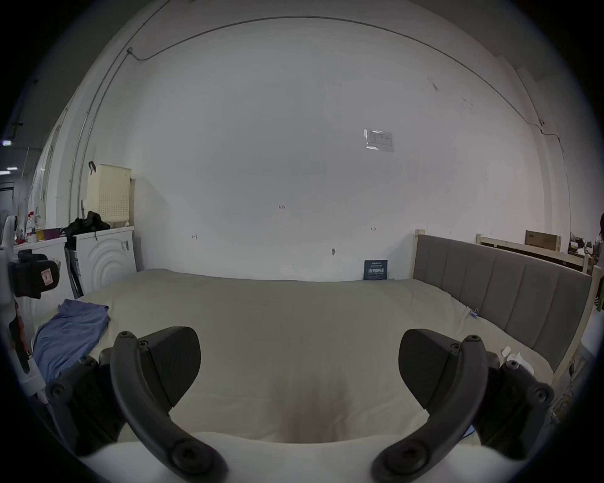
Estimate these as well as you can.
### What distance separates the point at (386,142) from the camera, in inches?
Around 41.9in

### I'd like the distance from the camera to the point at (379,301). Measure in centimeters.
Around 79.4cm

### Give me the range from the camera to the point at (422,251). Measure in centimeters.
Around 100.8cm

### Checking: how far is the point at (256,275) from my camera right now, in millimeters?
Around 1174mm

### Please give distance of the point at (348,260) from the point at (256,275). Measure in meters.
Around 0.630m

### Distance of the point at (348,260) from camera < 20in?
No

